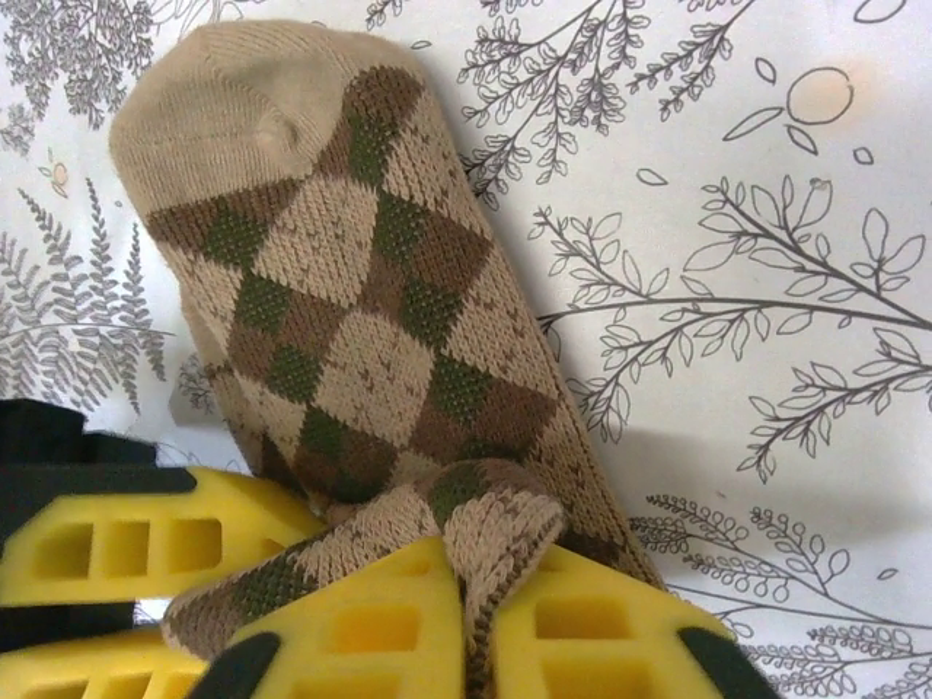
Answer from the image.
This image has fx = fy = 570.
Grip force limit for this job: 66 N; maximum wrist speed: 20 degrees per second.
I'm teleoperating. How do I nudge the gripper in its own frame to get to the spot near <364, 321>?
2.2cm left, 2.8cm up and 3.8cm forward
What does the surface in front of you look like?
It is a white surface printed with dark line drawings of leafy branches and ferns.
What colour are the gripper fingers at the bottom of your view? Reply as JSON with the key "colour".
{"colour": "yellow"}
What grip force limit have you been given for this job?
66 N
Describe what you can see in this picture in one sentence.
Yellow gripper fingers are pinching patterned knitted fabric in tan, brown and green, with a plain tan section at the far end, over a plant-print surface.
